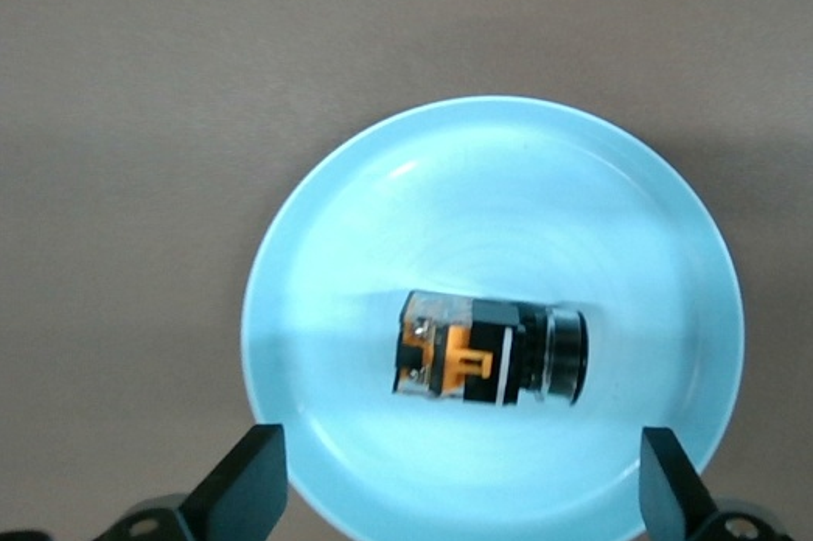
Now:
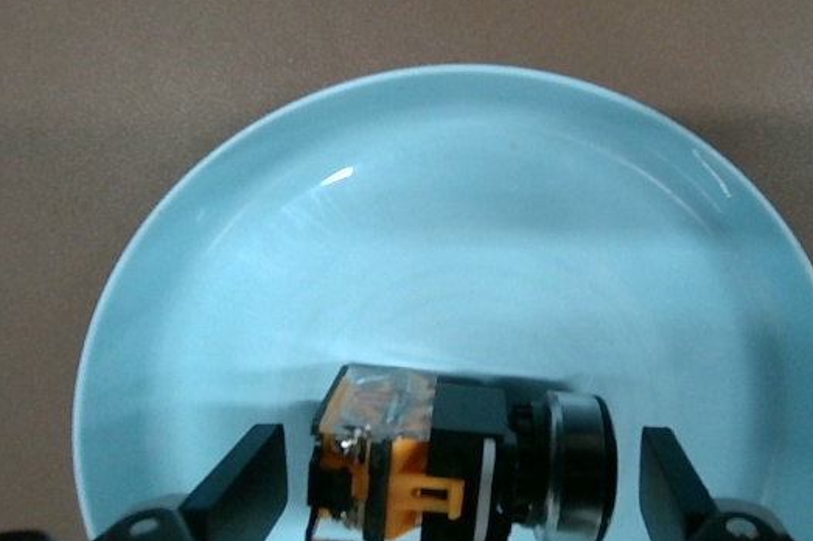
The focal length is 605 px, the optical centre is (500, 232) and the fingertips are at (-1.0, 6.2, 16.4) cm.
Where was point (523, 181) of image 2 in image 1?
[532, 170]
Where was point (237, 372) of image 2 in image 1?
[338, 295]
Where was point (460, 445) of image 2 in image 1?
[490, 332]
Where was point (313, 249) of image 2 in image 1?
[392, 213]
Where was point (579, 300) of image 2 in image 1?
[570, 253]
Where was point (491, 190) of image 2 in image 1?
[511, 176]
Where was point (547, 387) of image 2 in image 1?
[546, 307]
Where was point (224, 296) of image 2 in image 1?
[334, 243]
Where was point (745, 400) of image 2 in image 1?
[678, 321]
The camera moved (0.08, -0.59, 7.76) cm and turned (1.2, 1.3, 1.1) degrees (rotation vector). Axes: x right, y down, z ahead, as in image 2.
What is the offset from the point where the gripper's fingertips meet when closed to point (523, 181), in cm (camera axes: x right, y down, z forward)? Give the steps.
Match in image 1: (532, 170)
Lens distortion: small
With the camera's turn undone = (532, 170) rotated by (-1.2, -1.3, -1.1) degrees = (517, 182)
Disparity in x = 517 - 523 = -6 px, too small to triangulate
Depth by eye ≈ 14.6 cm
Right of the camera = (x - centre x) · depth / focal length = (523 - 500) · 14.6 / 605 = 0.6 cm
Down from the camera = (y - centre y) · depth / focal length = (181 - 232) · 14.6 / 605 = -1.2 cm
Offset = (right, down, depth) - fingertips = (0.6, -1.2, 14.6) - (-1.0, 6.2, 16.4) = (1.6, -7.4, -1.8) cm
Is that point where the fingertips would close? no
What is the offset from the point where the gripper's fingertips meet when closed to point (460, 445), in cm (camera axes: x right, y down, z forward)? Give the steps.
Match in image 1: (490, 332)
Lens distortion: small
With the camera's turn undone = (490, 332) rotated by (-1.2, -1.3, -1.1) degrees = (478, 345)
Disparity in y = 345 - 445 = -100 px
Pixels from centre = 345 - 232 = 113 px
Depth = (focal length · move down - pixels from centre · move ahead) / disparity = (605 · (-0.59) - 113 · 7.76) / (-100) = (-356.95 - 876.88) / (-100) = -1233.83 / (-100) = 12.3 cm
Right of the camera = (x - centre x) · depth / focal length = (460 - 500) · 12.3 / 605 = -0.8 cm
Down from the camera = (y - centre y) · depth / focal length = (445 - 232) · 12.3 / 605 = 4.3 cm
Offset = (right, down, depth) - fingertips = (-0.8, 4.3, 12.3) - (-1.0, 6.2, 16.4) = (0.2, -1.9, -4.1) cm
Is that point where the fingertips would close? no
